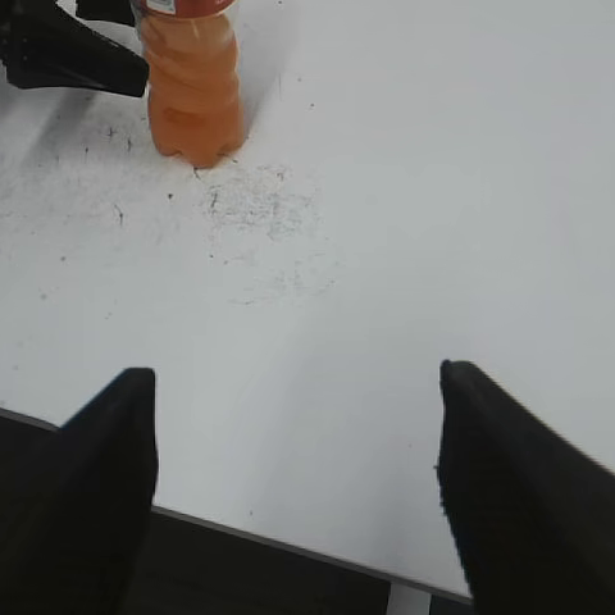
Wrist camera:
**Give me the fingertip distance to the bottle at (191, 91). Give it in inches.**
My estimate: 10.7 inches.

